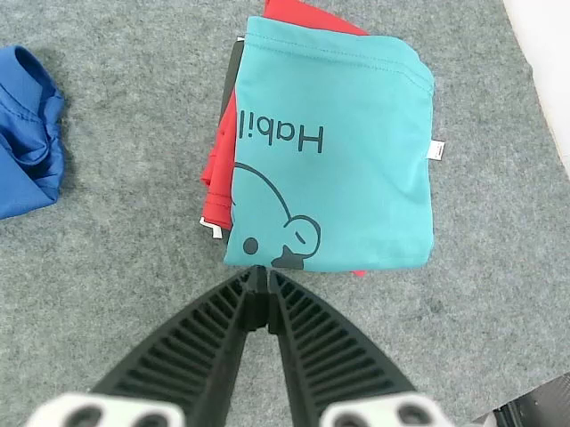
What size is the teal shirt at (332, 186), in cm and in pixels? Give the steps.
Physical span: about 16.3 cm
Edge pixels: (327, 270), (343, 33)
Apparent span = sqrt((343 - 327)^2 + (270 - 33)^2) = 238 px
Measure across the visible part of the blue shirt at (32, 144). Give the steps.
Physical span: about 10.8 cm
Edge pixels: (32, 54), (32, 210)
Apparent span = 210 - 54 = 156 px
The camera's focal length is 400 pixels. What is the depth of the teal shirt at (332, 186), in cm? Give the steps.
Depth = focal length * physical span / apparent span = 400 * 16.3 / 238 = 27.4 cm
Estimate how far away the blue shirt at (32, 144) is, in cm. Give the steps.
Depth = focal length * physical span / apparent span = 400 * 10.8 / 156 = 27.7 cm
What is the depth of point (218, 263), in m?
0.313
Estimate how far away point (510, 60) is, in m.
0.421
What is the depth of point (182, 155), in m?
0.318
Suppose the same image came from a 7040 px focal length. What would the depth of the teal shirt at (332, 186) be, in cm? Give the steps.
Depth = focal length * physical span / apparent span = 7040 * 16.3 / 238 = 482.2 cm
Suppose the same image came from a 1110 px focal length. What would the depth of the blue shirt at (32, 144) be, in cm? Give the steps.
Depth = focal length * physical span / apparent span = 1110 * 10.8 / 156 = 76.8 cm
